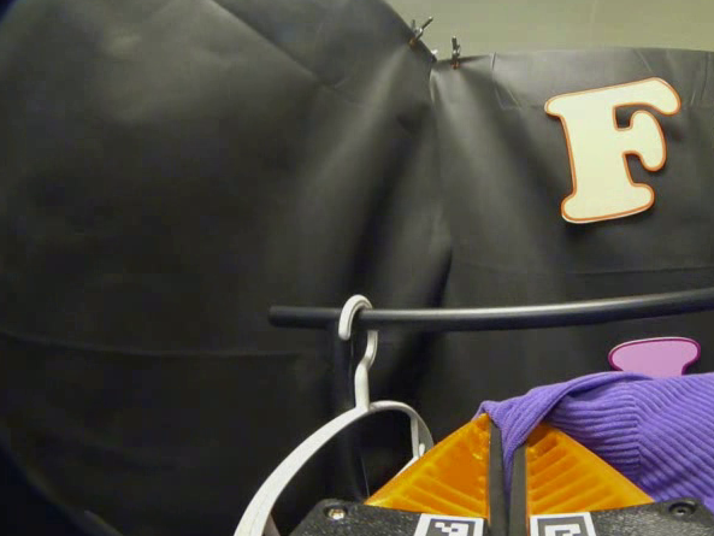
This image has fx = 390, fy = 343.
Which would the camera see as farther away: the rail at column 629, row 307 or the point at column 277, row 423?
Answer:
The point at column 277, row 423 is deeper.
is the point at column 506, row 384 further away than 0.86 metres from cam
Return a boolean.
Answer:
False
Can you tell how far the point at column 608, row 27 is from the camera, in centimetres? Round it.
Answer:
Looks like 136 centimetres.
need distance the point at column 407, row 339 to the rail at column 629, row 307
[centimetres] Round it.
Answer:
Best guess: 39 centimetres.
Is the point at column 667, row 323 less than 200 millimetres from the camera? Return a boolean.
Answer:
False
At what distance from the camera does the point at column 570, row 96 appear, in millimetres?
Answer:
About 631 millimetres.
